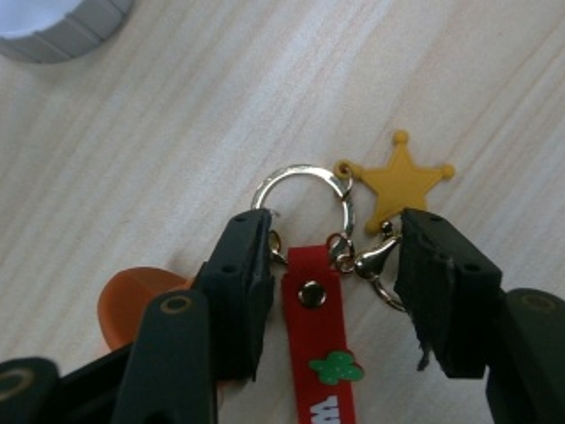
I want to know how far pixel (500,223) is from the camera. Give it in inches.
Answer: Around 4.2 in.
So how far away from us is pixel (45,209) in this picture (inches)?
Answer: 4.8 in from the camera.
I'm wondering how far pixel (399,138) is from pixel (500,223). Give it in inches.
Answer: Just about 1.5 in.
